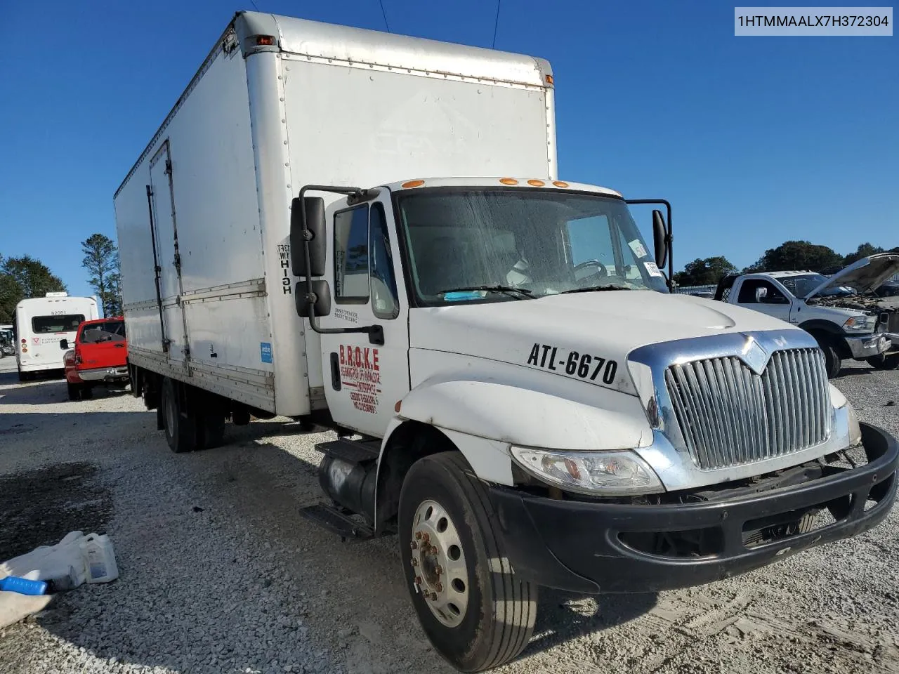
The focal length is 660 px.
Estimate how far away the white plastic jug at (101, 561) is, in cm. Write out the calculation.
Edges: (94, 533), (103, 583)
True size ≈ 33.7 cm
Size in pixels = √((103 − 94)² + (583 − 533)²) = 51 px
Distance = focal length × true size ÷ size in pixels = 660 × 33.7 ÷ 51 = 436.1 cm
